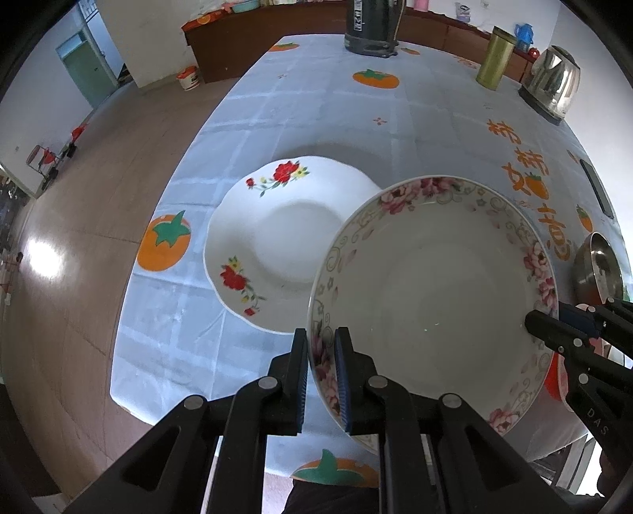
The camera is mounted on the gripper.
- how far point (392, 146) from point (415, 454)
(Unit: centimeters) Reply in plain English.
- The actual distance between point (392, 146) and point (415, 454) is close to 32.0 cm.
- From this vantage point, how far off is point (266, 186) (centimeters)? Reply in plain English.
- The distance between the lens and point (266, 186) is 24.0 cm.
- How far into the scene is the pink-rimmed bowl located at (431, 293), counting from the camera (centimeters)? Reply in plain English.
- Relative to the camera, the pink-rimmed bowl located at (431, 293) sits at a depth of 14.2 cm.
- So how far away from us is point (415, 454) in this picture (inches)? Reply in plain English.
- The depth of point (415, 454) is 1.8 in.
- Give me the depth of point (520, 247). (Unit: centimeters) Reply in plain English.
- Point (520, 247) has a depth from the camera of 12.7 cm.
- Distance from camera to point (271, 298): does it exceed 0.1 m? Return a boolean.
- true
